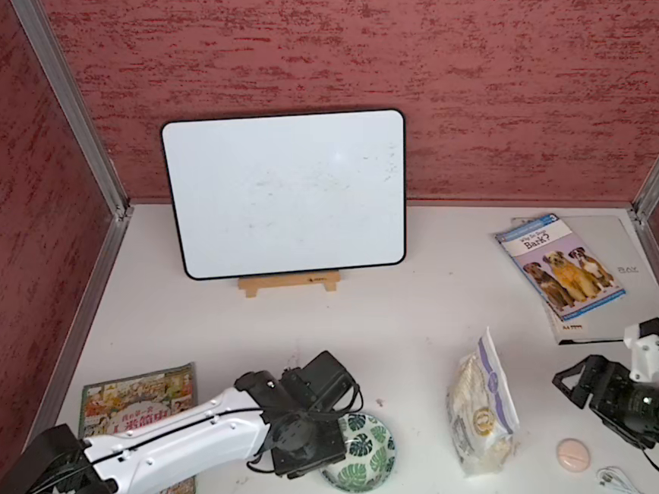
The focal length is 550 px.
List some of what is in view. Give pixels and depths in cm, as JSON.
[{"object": "clear oats bag", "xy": [484, 420], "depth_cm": 76.7}, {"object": "white dry-erase board", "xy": [263, 195], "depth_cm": 97.5}, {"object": "dog picture book", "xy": [574, 284], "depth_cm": 106.4}, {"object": "small wooden easel", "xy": [330, 280], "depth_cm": 106.9}, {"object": "round pink lid", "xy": [573, 454], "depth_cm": 87.1}]
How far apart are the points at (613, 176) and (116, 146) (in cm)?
107.6
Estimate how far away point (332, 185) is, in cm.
98.9
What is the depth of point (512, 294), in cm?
108.9
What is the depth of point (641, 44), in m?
0.980
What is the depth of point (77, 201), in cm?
110.3
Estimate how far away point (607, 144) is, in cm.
115.1
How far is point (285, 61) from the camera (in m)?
1.000
